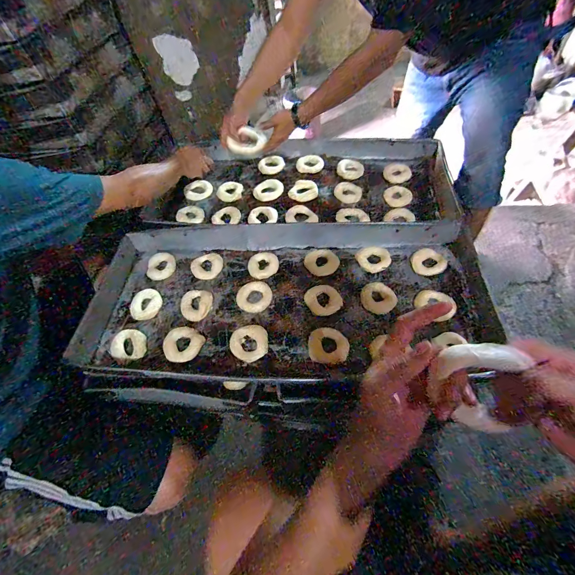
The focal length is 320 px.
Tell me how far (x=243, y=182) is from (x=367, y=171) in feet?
1.259

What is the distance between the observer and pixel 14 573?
1.415 ft

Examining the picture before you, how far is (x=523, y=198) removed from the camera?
188.9 cm

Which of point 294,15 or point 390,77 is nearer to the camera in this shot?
point 294,15

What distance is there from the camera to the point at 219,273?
0.784m

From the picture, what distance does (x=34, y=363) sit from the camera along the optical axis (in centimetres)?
58.9

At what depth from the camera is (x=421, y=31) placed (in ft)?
3.007

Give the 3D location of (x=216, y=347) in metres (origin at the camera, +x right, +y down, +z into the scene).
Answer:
(-0.146, 0.122, 0.661)

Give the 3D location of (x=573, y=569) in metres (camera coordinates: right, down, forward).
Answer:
(0.313, 0.308, 0.353)

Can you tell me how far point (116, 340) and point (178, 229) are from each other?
0.312 metres

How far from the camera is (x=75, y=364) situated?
65.6 cm

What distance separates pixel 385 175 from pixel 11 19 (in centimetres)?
91.7

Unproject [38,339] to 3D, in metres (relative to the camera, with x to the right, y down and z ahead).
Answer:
(-0.466, 0.098, 0.603)

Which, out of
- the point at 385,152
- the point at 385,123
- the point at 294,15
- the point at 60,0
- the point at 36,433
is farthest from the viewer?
the point at 385,123

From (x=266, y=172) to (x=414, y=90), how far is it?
558mm

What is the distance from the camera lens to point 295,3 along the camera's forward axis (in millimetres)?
850

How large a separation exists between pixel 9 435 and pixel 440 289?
2.764ft

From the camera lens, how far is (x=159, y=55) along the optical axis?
0.932 metres

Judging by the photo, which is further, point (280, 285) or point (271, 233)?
point (271, 233)

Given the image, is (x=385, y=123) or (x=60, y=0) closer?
(x=60, y=0)

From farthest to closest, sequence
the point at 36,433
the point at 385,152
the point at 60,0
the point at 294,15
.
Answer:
the point at 385,152 > the point at 294,15 > the point at 60,0 > the point at 36,433

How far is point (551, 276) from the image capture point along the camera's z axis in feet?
3.649

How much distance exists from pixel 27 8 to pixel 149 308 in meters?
0.644
